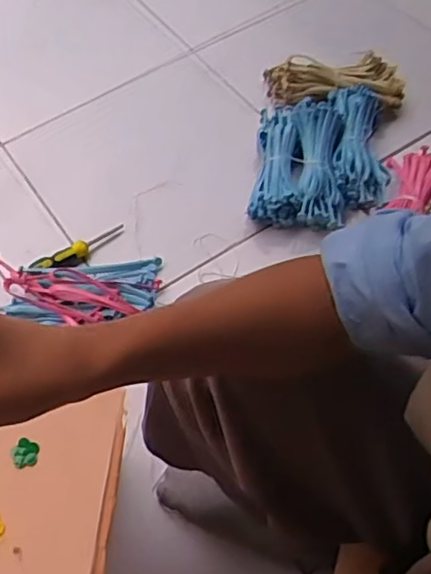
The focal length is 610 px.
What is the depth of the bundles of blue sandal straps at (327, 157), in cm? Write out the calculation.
Edge pixels: (334, 90), (334, 229)
Real size ≈ 21.3 cm
Size in the image = 229 - 90 = 139 px
Distance = focal length · real size / size in the image = 610 · 21.3 / 139 = 93.5 cm
